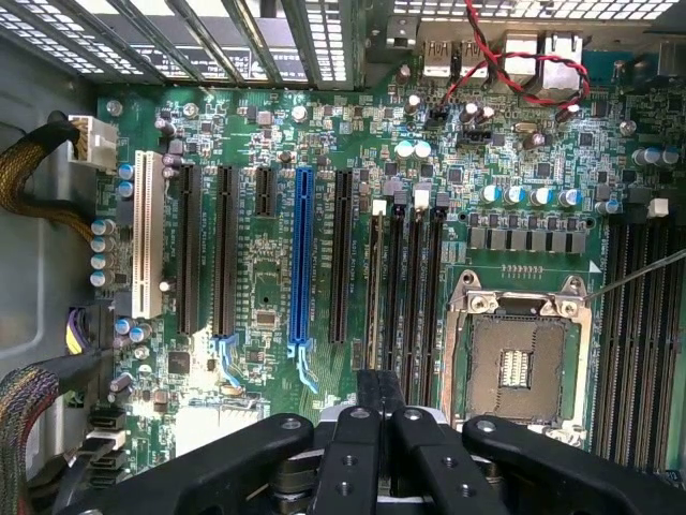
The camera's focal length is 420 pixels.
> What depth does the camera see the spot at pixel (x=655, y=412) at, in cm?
22.2 cm
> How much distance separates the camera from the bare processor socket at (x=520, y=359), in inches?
8.8 in
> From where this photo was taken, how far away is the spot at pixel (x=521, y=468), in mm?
93 mm
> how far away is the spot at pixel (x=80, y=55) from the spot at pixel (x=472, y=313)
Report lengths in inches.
8.9 in
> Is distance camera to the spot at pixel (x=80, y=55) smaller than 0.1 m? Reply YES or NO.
NO
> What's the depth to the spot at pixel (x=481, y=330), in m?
0.221 m
